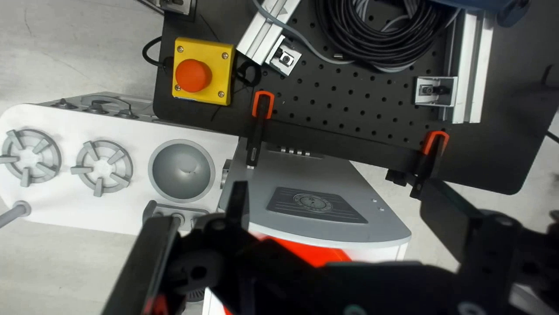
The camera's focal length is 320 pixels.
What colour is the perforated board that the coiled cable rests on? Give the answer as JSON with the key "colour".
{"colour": "black"}
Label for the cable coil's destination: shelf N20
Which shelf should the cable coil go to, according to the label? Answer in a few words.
Shelf N20
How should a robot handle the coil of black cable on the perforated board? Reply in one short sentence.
Grip several loops together and lift slowly so the coil doesn't snag or tangle.
What distance is there between the spot at pixel column 50, row 53 and the spot located at column 305, row 175? Reply in plain English.
The Euclidean distance from the spot at pixel column 50, row 53 to the spot located at column 305, row 175 measures 107.7 cm.
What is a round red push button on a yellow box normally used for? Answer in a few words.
Stopping a machine in an emergency
